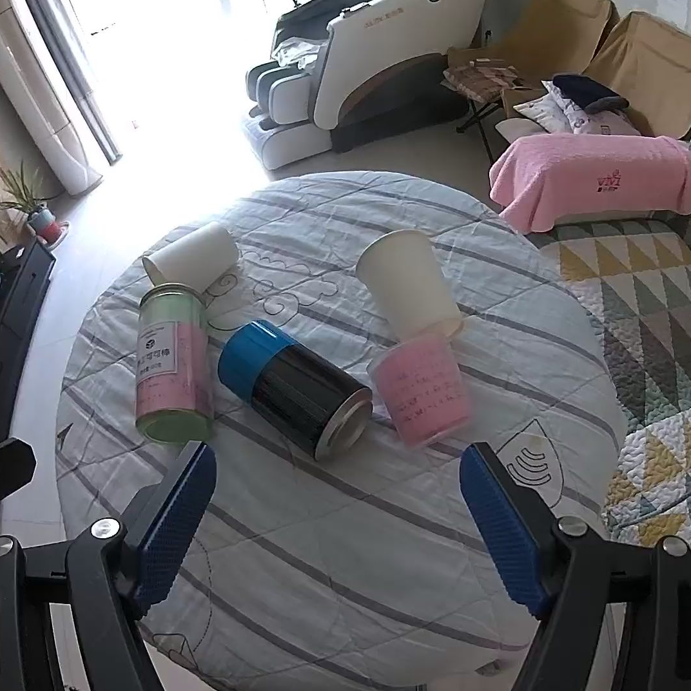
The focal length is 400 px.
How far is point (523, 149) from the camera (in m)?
0.743
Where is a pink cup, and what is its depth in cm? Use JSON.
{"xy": [419, 386], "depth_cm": 26.6}
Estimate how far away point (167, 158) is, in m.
2.082
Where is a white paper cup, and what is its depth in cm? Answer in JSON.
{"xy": [398, 266], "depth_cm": 31.6}
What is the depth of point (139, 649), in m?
0.046
